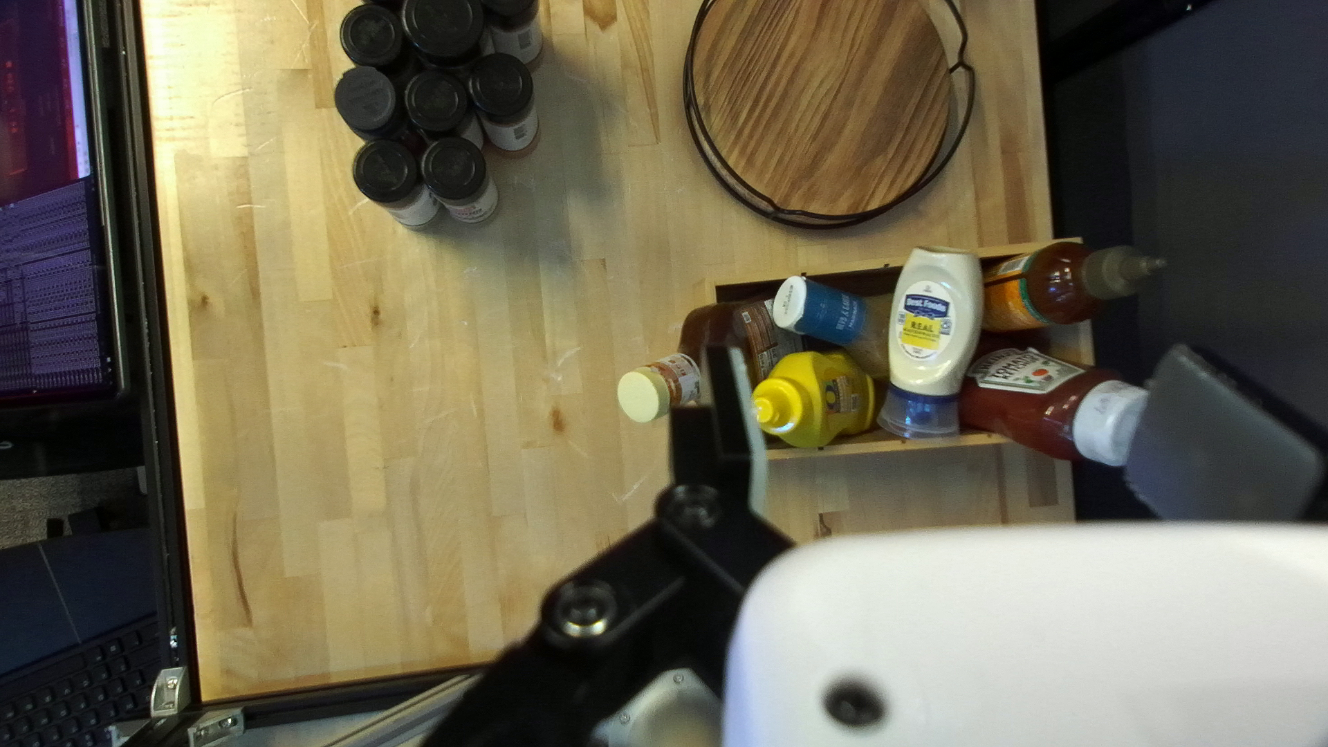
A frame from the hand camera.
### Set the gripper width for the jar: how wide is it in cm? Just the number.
3.9

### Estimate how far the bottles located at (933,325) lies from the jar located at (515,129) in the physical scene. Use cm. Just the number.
33.7

